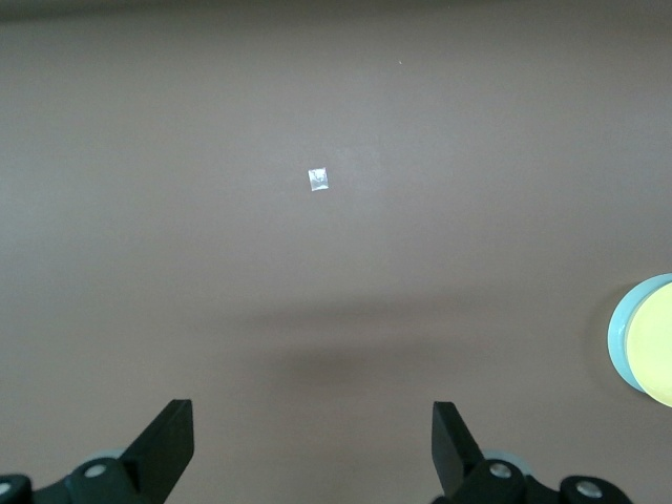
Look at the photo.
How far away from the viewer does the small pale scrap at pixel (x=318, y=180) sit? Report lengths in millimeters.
571 mm
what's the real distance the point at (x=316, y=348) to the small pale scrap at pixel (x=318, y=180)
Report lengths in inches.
9.5 in
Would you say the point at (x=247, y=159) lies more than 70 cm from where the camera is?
No
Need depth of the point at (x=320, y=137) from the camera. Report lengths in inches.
22.3 in
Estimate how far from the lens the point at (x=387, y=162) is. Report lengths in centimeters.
56.6 cm
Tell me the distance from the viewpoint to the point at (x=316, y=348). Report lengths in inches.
23.3 in
